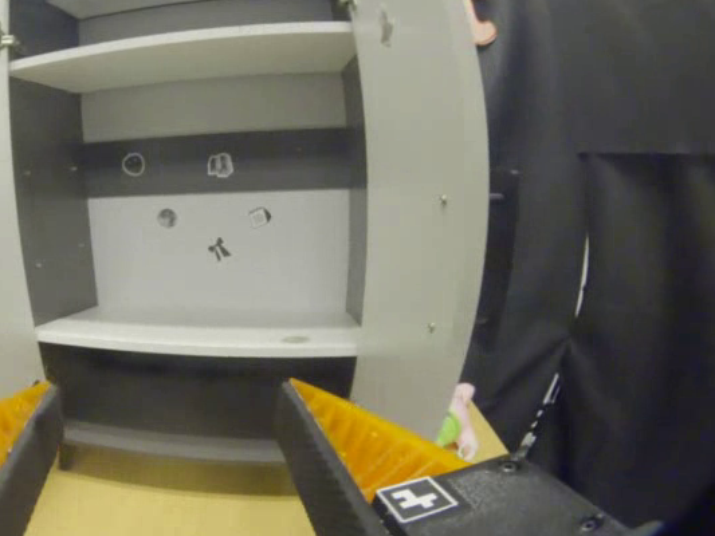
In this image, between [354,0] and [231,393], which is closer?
[354,0]

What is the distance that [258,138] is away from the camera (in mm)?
787

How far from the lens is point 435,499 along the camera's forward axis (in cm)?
8.5

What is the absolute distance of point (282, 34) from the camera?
0.43 m

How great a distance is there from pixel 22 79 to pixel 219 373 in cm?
73.2

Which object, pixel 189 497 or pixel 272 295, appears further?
pixel 272 295

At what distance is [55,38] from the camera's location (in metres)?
0.50

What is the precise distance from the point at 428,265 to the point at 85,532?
2.341ft

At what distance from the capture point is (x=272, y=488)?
739 mm

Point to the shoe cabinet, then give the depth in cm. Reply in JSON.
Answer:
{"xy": [189, 176], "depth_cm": 79.1}

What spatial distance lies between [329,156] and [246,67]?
0.27 meters

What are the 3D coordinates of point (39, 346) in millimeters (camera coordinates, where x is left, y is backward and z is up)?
(512, -566, -169)

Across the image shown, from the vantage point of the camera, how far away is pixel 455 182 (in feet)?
0.88

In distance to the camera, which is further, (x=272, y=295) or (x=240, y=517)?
(x=272, y=295)

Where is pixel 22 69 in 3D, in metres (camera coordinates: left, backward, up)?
(0.413, -0.377, 0.304)

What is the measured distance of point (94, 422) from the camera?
2.116ft

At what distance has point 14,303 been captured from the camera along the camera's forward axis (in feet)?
1.50

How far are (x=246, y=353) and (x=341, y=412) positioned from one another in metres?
0.47
